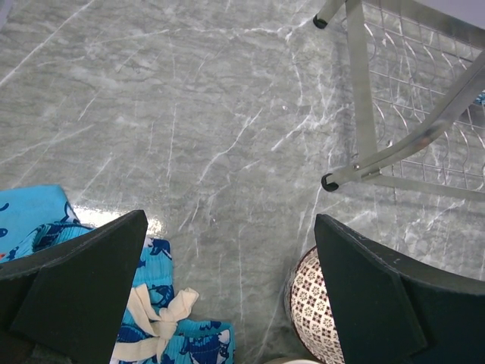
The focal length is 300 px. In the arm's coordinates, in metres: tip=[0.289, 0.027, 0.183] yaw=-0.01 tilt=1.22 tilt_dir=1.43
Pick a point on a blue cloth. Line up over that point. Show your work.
Blue cloth: at (204, 341)
Where the gripper would land: (181, 250)
Gap right in the picture ≈ 0.023 m
Gap up in the picture ≈ -0.081 m
Picture right, in the arm's axes = (cos(yaw), sin(yaw)) = (cos(-0.01), sin(-0.01)) = (1.000, -0.010)
Picture up, in the arm's axes = (-sin(yaw), cos(yaw)) = (0.010, 1.000)
Move = gap right · picture right + gap up · picture up = 0.023 · (1.000, -0.010) + (-0.081) · (0.010, 1.000) = (0.022, -0.081) m
Target = tip + move = (0.289, 0.027) + (0.022, -0.081) = (0.311, -0.054) m
Distance to move = √(0.022² + (-0.081)²) = 0.084 m
Lined up before the move (within 0.02 m)? 0.084 ≥ 0.02, so no
